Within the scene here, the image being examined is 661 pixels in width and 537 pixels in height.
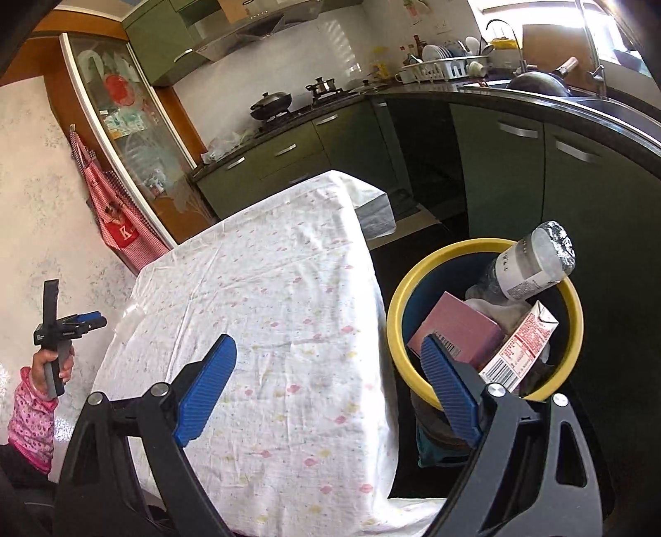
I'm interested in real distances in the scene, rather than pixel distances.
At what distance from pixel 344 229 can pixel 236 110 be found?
1.95 meters

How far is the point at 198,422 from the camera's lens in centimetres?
7.0

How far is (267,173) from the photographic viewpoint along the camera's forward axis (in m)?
1.55

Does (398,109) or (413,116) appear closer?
(413,116)

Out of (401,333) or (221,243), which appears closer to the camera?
(401,333)

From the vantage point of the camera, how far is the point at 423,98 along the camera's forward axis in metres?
0.76

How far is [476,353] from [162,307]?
0.52 m

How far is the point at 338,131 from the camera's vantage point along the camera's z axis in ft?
4.72

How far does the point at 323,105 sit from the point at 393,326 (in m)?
1.61

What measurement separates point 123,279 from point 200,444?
1.24 meters

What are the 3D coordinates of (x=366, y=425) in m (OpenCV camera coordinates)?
(0.028, 0.114, 0.161)

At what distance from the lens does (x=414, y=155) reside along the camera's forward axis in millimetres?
1169

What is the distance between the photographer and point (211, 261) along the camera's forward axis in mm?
472

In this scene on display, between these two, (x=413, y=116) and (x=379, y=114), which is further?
(x=379, y=114)

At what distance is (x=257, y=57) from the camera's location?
1412mm

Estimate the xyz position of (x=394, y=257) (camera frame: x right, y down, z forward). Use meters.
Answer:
(0.354, -0.070, 1.315)

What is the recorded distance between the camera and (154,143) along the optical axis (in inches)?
45.32

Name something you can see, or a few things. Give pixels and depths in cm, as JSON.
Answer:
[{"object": "carton", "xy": [521, 347], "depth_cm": 17.6}, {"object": "plastic bottle", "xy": [533, 264], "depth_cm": 19.9}, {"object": "yellow-rimmed bin", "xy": [417, 284], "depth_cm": 30.9}, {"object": "pink box", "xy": [459, 331], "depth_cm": 23.1}]
